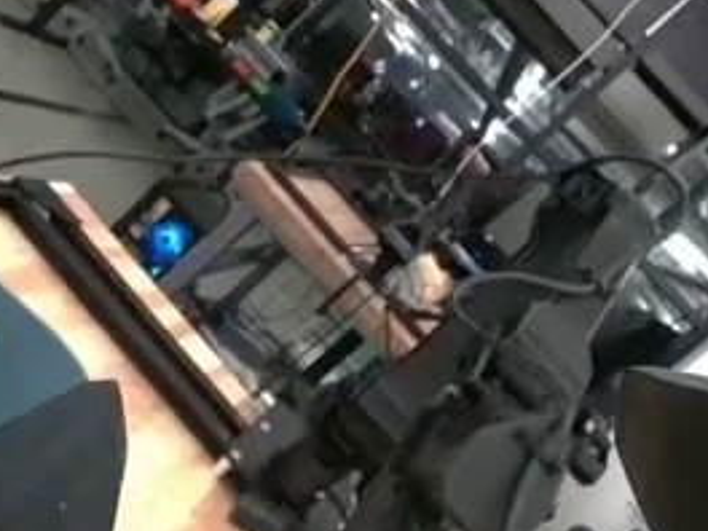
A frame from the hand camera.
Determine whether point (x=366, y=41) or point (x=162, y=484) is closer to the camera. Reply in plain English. It's point (x=162, y=484).
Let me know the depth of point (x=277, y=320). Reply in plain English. Roughly 11.9 feet.
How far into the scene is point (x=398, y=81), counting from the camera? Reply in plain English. It's 16.5 feet away.
